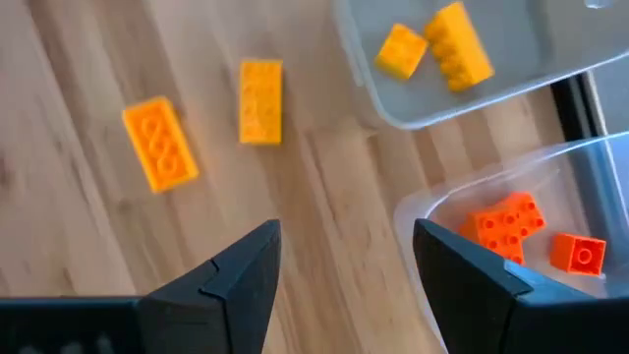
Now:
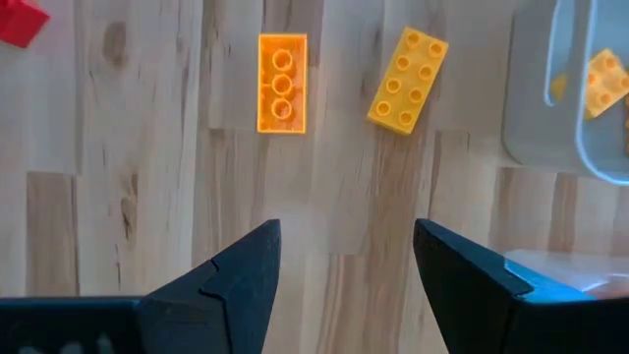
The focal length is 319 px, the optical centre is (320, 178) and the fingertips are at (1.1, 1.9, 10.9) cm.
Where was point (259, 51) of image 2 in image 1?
[128, 126]
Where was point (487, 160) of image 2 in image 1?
[354, 137]
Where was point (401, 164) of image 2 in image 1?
[288, 168]
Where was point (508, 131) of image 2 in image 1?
[357, 107]
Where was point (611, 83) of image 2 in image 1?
[411, 46]
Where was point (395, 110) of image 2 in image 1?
[260, 128]
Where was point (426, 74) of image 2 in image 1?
[271, 91]
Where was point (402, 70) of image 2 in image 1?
[251, 95]
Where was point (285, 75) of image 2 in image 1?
[158, 136]
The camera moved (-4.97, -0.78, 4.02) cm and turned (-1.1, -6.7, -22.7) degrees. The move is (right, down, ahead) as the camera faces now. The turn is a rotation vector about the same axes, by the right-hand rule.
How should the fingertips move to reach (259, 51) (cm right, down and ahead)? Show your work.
Same point in image 1: (128, 126)
Lens distortion: small
With the camera's turn undone = (128, 126) rotated by (1.1, 6.7, 22.7) degrees = (207, 63)
Shift in x = 207 − 259 = -52 px
Pixels from centre = 207 − 320 = -113 px
Depth = (focal length × move right − pixels from centre × move ahead) / shift = (319 × (-4.97) − (-113) × 4.02) / (-52) = (-1585.43 − (-454.26)) / (-52) = -1131.17 / (-52) = 21.8 cm
Right of the camera = (x − centre x) × depth / focal length = (259 − 320) × 21.8 / 319 = -4.2 cm
Down from the camera = (y − centre y) × depth / focal length = (51 − 178) × 21.8 / 319 = -8.7 cm
From the fingertips = (right, down, depth) − fingertips = (-4.2, -8.7, 21.8) − (1.1, 1.9, 10.9) = (-5.3, -10.6, 10.9) cm
Would closing now pinch that exact spot? no
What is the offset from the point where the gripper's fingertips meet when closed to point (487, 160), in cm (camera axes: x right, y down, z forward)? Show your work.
Same point in image 1: (354, 137)
Lens distortion: small
With the camera's turn undone = (354, 137) rotated by (1.1, 6.7, 22.7) degrees = (406, 154)
Shift in x = 406 − 487 = -81 px
Pixels from centre = 406 − 320 = 86 px
Depth = (focal length × move right − pixels from centre × move ahead) / shift = (319 × (-4.97) − 86 × 4.02) / (-81) = (-1585.43 − 345.72) / (-81) = -1931.15 / (-81) = 23.8 cm
Right of the camera = (x − centre x) × depth / focal length = (487 − 320) × 23.8 / 319 = 12.5 cm
Down from the camera = (y − centre y) × depth / focal length = (160 − 178) × 23.8 / 319 = -1.3 cm
From the fingertips = (right, down, depth) − fingertips = (12.5, -1.3, 23.8) − (1.1, 1.9, 10.9) = (11.4, -3.2, 12.9) cm
Would closing now pinch that exact spot? no
